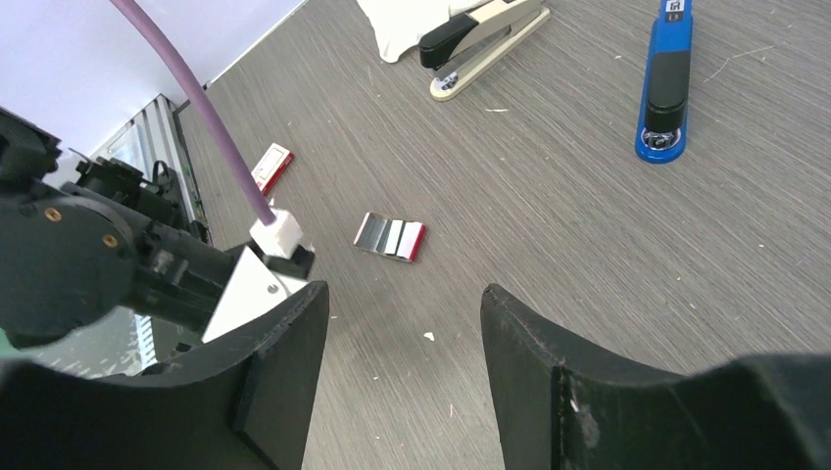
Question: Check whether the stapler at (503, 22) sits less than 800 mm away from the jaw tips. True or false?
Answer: True

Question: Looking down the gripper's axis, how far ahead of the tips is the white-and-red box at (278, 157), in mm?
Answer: The white-and-red box at (278, 157) is 347 mm ahead.

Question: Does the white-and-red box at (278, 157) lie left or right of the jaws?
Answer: Left, no doubt.

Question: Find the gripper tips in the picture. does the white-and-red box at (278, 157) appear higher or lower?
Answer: The white-and-red box at (278, 157) is higher in the picture.

